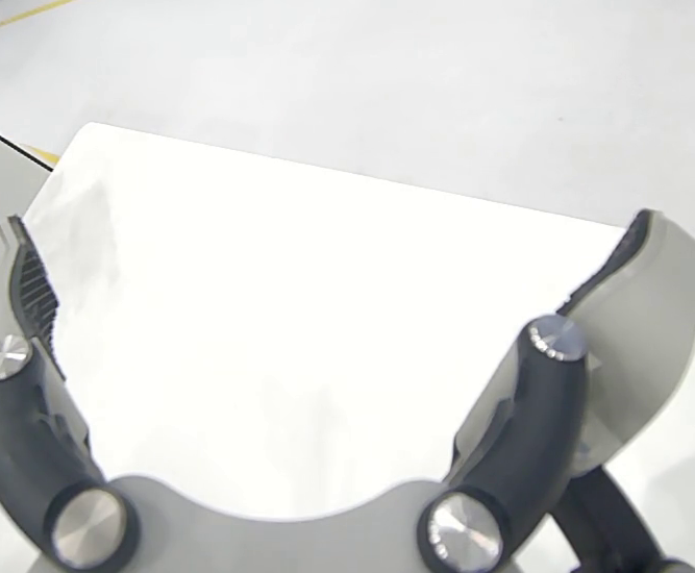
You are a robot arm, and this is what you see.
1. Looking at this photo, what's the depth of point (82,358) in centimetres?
51.7
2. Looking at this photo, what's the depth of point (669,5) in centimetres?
98.5
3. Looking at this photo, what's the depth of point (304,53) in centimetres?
156.7
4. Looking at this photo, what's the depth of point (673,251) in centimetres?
8.4
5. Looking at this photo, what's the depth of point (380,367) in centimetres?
34.5
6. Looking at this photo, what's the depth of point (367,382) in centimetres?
34.6
